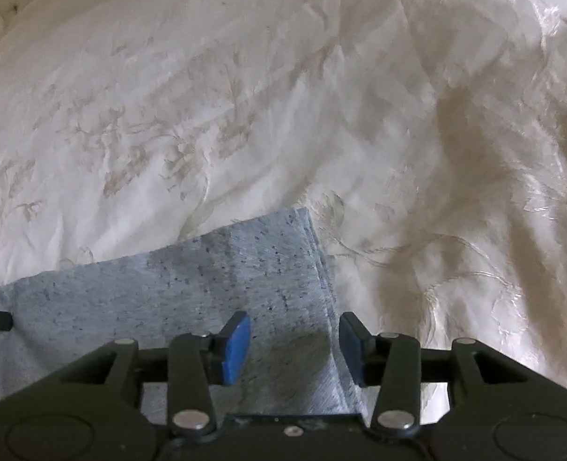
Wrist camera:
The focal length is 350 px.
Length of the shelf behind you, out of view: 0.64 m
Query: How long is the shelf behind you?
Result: 0.64 m
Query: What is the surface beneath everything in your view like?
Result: It is a pale, shiny, wrinkled fabric with a stitched or embossed pattern.
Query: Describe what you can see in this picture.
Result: A piece of grey cloth lies on a pale, shiny patterned fabric, with my black gripper and its two blue fingertips at the bottom of the view.
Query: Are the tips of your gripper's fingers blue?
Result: Yes, both fingertips are blue.
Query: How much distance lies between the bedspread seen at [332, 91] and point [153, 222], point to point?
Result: About 6.2 in.
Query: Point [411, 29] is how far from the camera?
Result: About 9.3 in.
